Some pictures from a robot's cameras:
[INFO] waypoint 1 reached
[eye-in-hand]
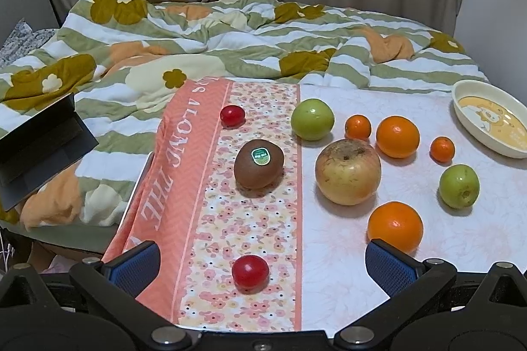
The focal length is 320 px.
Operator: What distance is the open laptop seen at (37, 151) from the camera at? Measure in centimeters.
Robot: Around 68.7 cm
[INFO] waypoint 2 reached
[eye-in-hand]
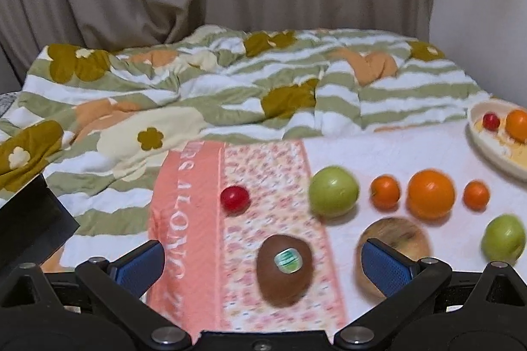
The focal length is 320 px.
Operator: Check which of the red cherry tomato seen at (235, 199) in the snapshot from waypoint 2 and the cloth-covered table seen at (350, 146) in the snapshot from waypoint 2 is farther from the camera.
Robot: The cloth-covered table
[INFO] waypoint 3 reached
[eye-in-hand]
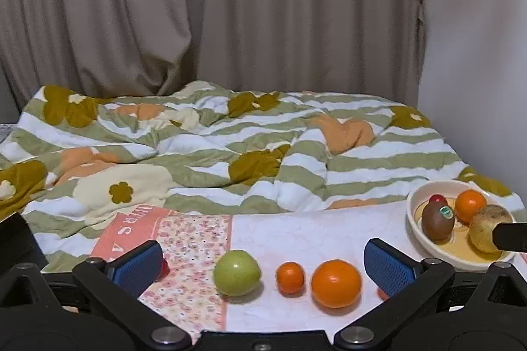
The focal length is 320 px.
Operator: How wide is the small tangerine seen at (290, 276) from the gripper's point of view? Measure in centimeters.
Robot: Around 3.3 cm
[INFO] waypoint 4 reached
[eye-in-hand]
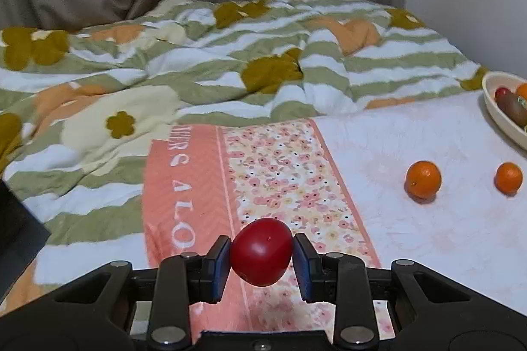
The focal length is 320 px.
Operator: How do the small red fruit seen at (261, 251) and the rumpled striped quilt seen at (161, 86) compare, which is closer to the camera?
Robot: The small red fruit
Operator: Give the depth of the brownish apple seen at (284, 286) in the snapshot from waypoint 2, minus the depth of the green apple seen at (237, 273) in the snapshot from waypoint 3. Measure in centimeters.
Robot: -8.1 cm
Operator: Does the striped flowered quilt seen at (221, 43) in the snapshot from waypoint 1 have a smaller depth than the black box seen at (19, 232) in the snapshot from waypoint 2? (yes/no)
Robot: No
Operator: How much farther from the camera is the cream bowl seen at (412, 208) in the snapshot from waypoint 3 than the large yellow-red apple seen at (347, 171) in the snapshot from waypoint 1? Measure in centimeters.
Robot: 14.4 cm
